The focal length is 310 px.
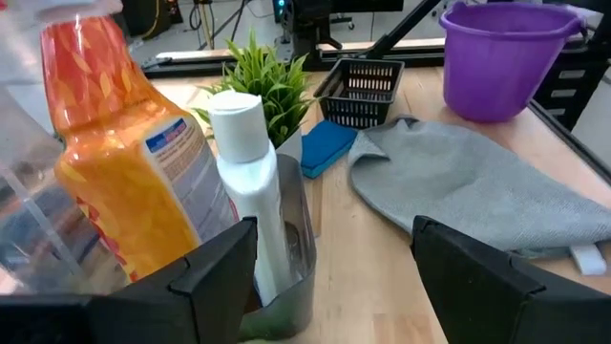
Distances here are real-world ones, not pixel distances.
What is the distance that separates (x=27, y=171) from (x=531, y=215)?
1.306 ft

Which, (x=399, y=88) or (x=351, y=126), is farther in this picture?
(x=399, y=88)

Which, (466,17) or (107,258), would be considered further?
(466,17)

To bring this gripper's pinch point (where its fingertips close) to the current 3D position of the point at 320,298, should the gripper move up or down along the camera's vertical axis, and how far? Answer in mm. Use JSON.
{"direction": "down", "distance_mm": 85}

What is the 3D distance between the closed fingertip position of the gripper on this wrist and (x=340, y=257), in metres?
0.192

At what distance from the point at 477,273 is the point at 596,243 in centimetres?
30.4

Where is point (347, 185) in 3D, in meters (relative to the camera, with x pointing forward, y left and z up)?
(0.366, -0.047, -0.012)

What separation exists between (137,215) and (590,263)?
35.3 centimetres

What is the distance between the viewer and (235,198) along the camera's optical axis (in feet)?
0.503

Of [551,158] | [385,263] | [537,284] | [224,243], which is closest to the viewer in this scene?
[537,284]

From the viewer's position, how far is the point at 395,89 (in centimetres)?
43.2

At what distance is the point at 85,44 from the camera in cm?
16.1

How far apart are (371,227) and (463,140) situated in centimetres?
17.4

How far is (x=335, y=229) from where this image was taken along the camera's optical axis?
1.040 feet

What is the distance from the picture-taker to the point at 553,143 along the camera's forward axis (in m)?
0.402

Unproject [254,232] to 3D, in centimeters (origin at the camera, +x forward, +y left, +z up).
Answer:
(10.0, 1.7, -1.8)

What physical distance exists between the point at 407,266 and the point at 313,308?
0.092 meters

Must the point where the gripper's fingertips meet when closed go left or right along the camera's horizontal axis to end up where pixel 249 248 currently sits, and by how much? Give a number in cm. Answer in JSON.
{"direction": "left", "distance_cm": 2.8}

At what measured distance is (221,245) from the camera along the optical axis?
0.081m

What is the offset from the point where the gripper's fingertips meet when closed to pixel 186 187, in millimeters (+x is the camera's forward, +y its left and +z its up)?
(84, 86, 12)

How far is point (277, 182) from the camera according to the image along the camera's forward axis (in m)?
0.165

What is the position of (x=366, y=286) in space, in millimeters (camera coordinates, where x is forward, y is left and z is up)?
(266, -50, -95)

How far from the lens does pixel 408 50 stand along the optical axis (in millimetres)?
656

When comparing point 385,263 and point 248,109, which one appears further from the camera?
point 385,263

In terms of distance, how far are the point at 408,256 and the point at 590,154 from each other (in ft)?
0.956

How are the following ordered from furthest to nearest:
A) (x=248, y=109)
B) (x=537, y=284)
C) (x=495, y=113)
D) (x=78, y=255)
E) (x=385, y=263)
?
(x=495, y=113), (x=385, y=263), (x=78, y=255), (x=248, y=109), (x=537, y=284)

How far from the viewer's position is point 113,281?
0.787 ft
